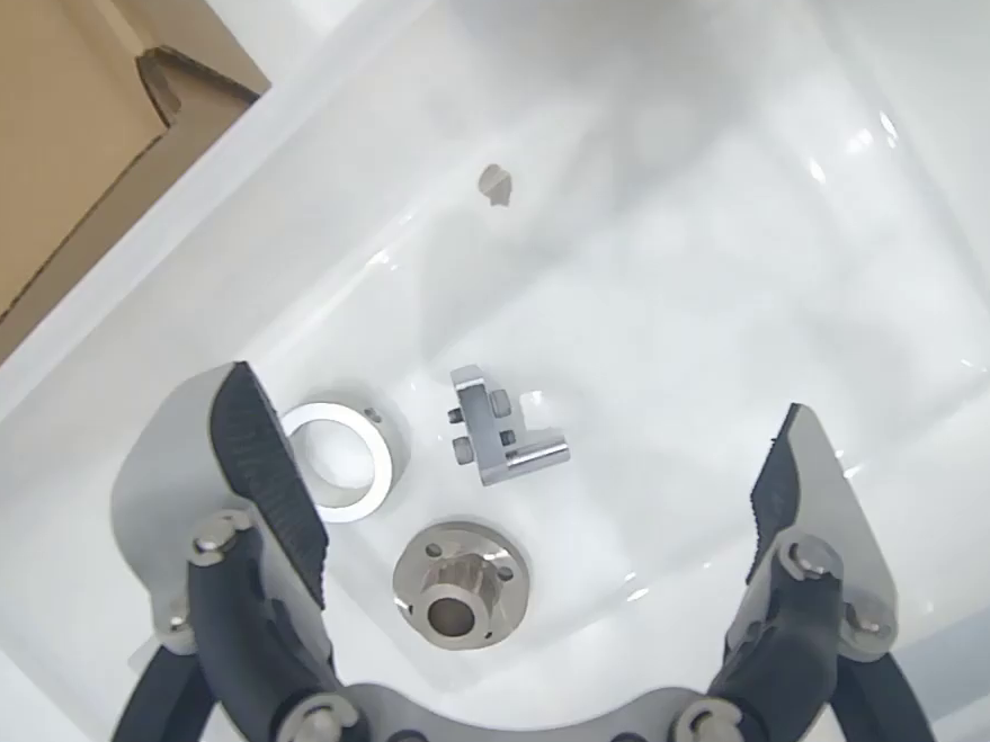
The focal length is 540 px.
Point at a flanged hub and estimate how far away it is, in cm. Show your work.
Pixel: (462, 586)
Edges: (414, 537), (510, 633)
Size in the image = sqrt((510 - 414)^2 + (633 - 537)^2) = 136 px
Physical size: about 5.3 cm
Distance = focal length * physical size / size in the image = 540 * 5.3 / 136 = 21.0 cm
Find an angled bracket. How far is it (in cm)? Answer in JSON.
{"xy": [504, 437], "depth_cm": 18.9}
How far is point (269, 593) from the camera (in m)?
0.08
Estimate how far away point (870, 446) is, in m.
0.19
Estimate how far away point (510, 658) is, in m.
0.23
